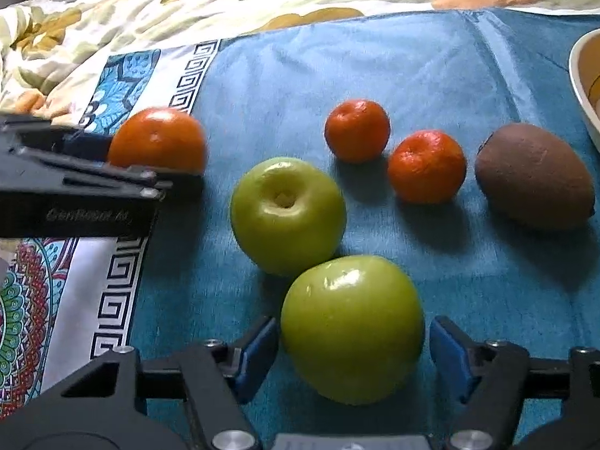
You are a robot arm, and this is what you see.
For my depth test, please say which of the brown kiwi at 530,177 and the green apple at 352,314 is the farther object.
the brown kiwi
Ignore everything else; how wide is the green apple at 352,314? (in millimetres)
46 mm
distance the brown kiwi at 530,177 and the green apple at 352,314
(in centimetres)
11.3 cm
